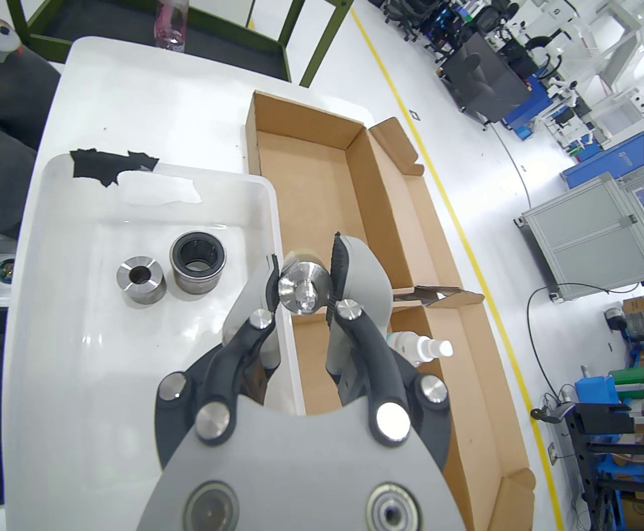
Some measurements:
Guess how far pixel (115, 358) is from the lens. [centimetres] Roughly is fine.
24 centimetres

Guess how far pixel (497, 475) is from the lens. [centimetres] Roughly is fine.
38 centimetres

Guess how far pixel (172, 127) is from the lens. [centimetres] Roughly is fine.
36 centimetres

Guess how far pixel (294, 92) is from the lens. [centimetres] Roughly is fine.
50 centimetres

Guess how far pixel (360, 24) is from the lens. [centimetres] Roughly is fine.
255 centimetres

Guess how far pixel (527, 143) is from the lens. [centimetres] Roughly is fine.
434 centimetres

